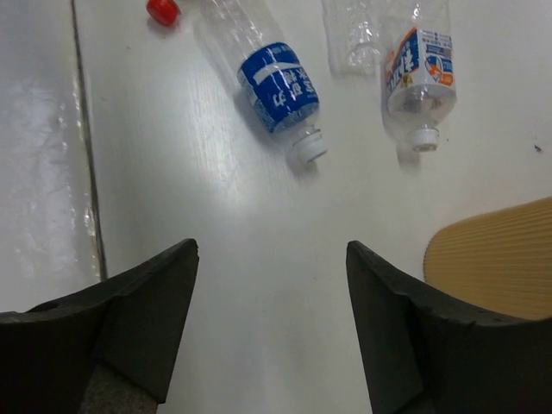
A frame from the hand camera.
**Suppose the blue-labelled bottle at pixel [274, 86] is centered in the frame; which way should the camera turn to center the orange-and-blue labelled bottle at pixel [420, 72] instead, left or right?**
Right

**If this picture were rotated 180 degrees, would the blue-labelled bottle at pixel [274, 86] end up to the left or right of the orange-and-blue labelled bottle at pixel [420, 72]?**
Right

